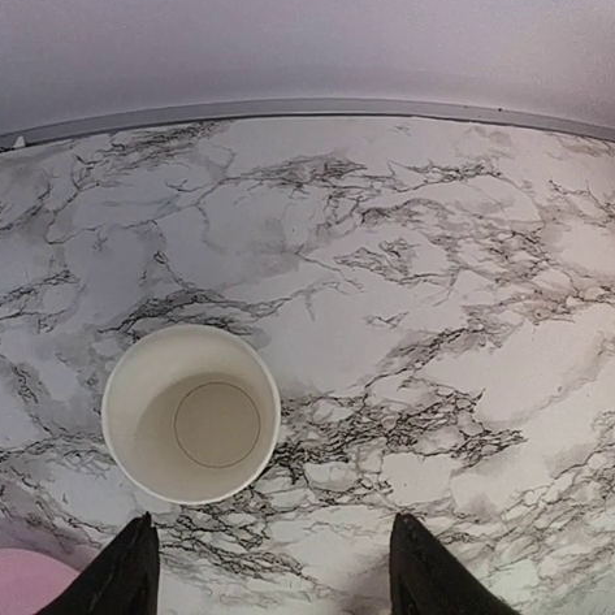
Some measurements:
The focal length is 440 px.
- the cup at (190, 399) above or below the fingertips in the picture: above
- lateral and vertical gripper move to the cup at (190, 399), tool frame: left: 6.0 cm / down: 10.3 cm
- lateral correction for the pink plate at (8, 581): left
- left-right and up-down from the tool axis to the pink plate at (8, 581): left: 22.0 cm / down: 23.3 cm
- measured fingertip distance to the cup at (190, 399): 23.0 cm
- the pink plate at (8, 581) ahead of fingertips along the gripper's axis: 9.3 cm
